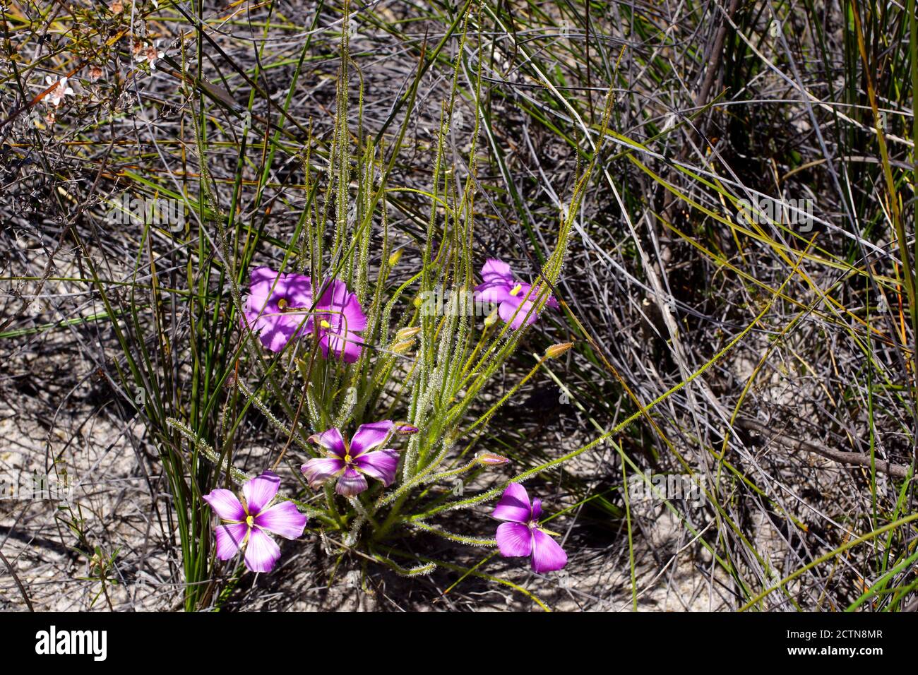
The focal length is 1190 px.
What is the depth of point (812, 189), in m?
0.672
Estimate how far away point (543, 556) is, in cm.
49.6
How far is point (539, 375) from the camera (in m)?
0.631
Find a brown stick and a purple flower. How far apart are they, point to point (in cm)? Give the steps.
Brown stick: at (822, 450), depth ≈ 55.8 cm
Purple flower: at (254, 522), depth ≈ 48.3 cm
Gap across the image ≈ 25.3 cm
Depth gap = 55.8 - 48.3 = 7.5 cm
Distance = sqrt(gap across the image^2 + depth gap^2) = sqrt(25.3^2 + 7.5^2) = 26.4 cm
